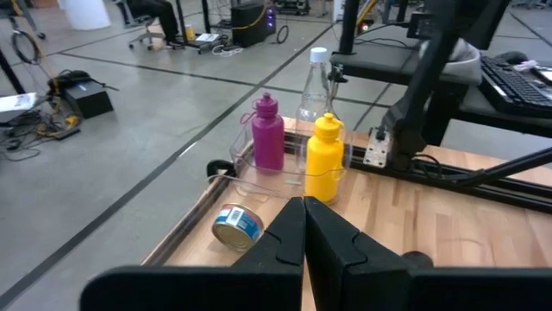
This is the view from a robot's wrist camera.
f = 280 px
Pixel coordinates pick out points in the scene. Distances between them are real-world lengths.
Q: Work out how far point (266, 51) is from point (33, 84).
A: Around 2.96 meters.
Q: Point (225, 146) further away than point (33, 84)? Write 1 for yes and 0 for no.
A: 0
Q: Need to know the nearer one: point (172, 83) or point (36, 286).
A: Point (36, 286).
